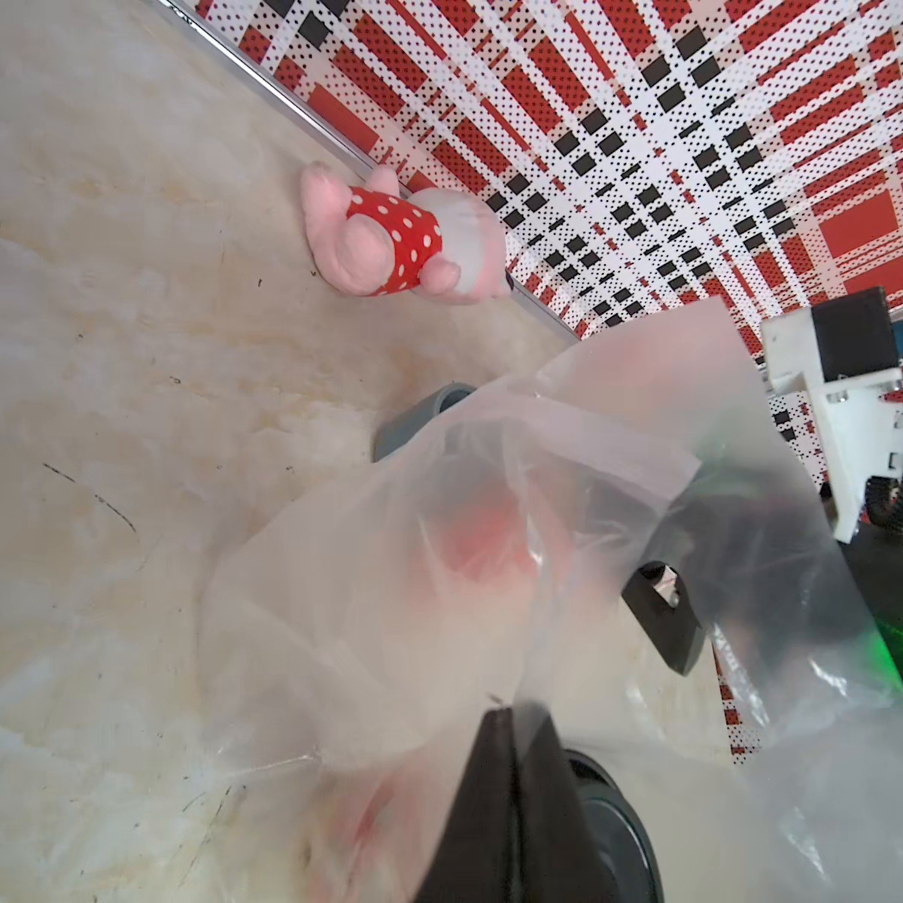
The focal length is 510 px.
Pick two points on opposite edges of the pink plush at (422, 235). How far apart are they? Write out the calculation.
True size: about 16.2 cm
Edge pixels: (305, 225), (504, 242)
Apparent size = sqrt((504 - 305)^2 + (242 - 225)^2) = 200 px
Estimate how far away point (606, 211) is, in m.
0.595
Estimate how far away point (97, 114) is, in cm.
30.1
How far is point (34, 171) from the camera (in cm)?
26.7
